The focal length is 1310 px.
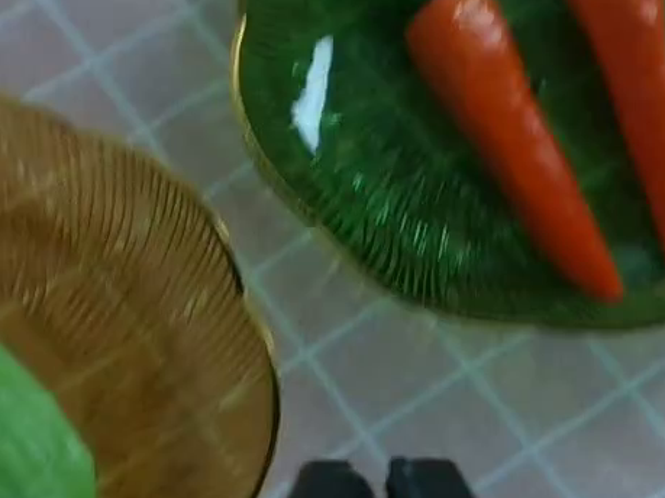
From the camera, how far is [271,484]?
39.1cm

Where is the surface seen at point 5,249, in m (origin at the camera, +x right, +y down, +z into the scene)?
(-0.102, 0.000, 0.409)

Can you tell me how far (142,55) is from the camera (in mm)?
451

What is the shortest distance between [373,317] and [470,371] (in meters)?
0.035

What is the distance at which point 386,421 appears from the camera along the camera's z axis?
40.3 cm

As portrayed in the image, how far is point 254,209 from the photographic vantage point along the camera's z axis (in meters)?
0.426

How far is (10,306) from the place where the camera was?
0.404 metres

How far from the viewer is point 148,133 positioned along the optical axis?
0.438 metres

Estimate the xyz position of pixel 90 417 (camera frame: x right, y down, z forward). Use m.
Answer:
(-0.072, 0.050, 0.390)

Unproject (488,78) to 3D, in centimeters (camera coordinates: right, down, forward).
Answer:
(4.9, -5.4, 41.1)

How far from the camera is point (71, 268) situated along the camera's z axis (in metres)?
0.406

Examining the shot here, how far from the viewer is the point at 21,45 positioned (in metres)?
0.451

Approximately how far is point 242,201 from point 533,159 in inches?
3.76

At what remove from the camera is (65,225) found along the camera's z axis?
41.0 centimetres
